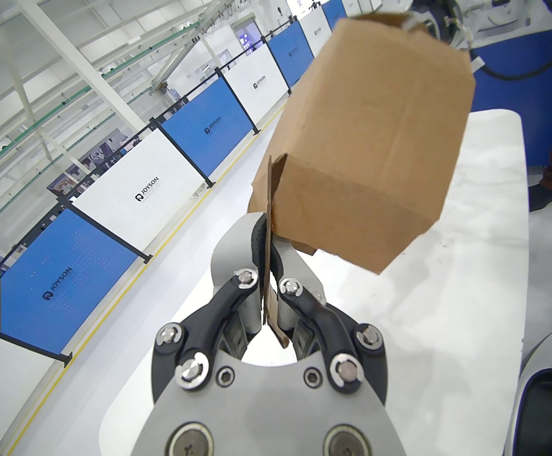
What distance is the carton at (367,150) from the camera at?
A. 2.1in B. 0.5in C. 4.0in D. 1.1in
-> C
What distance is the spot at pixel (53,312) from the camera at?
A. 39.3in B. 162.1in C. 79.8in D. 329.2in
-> C
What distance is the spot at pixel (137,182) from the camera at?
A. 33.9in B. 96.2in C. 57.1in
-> B
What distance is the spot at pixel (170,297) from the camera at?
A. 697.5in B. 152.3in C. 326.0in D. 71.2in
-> D
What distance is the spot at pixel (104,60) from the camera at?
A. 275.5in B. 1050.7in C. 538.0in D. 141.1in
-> D
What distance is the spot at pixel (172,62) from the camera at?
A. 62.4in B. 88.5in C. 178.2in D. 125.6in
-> C
